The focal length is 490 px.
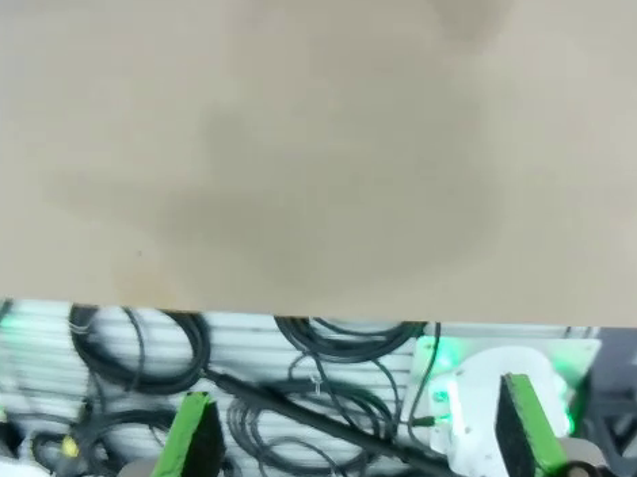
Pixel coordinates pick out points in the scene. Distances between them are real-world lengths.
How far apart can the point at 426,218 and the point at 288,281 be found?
10.5 cm

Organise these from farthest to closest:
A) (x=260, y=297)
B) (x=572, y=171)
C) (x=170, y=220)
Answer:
(x=260, y=297) → (x=170, y=220) → (x=572, y=171)

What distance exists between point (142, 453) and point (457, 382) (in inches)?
19.72

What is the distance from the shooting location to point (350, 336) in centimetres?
56.3

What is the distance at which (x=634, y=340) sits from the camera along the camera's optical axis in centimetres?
159.1

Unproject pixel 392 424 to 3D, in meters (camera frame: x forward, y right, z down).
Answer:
(0.639, 0.100, 0.254)

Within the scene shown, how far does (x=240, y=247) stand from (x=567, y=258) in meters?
0.230

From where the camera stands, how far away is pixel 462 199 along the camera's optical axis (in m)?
0.303

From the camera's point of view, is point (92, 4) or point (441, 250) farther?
point (441, 250)

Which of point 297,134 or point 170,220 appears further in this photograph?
point 170,220

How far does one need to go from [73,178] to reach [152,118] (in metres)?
0.076

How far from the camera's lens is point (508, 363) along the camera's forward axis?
0.541 metres

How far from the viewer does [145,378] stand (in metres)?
0.612

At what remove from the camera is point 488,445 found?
47.6 centimetres

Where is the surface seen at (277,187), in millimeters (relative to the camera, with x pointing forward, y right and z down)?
(305, -26, -32)

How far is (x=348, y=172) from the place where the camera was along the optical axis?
298mm

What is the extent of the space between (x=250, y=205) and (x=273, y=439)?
1.585 feet

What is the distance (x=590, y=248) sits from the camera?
0.317 metres

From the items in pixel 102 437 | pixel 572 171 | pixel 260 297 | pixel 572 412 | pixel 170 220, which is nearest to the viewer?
pixel 572 171

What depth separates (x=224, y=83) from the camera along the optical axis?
0.887ft

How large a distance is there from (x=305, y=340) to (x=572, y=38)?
423 millimetres

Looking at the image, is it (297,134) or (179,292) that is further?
(179,292)

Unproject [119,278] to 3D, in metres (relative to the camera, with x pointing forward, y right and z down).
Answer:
(0.350, -0.149, 0.027)
